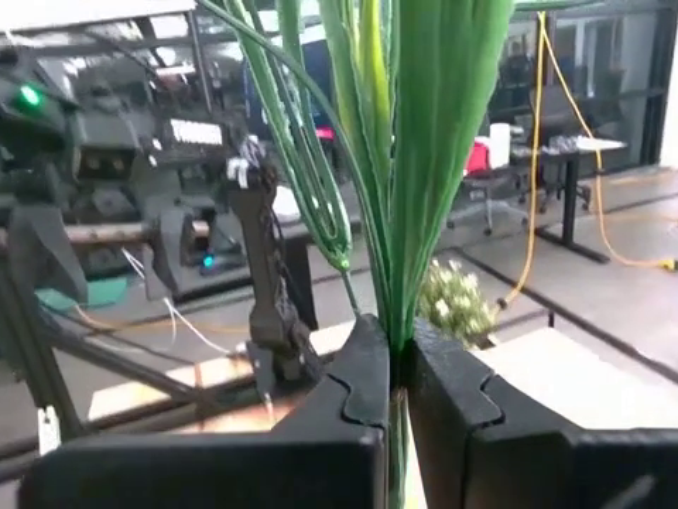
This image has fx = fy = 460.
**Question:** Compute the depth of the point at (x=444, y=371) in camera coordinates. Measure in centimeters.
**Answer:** 7.5 cm, roughly.

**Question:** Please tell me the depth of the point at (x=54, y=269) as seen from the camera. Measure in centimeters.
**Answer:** It's about 31.9 cm away.

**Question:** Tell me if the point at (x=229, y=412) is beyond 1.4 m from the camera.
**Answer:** No

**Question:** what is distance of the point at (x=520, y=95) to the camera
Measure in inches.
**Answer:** I'd estimate 146.7 in.

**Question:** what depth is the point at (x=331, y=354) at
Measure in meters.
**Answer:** The point at (x=331, y=354) sits about 0.905 m away.

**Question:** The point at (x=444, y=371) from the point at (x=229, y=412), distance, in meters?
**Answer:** About 0.791 m apart.

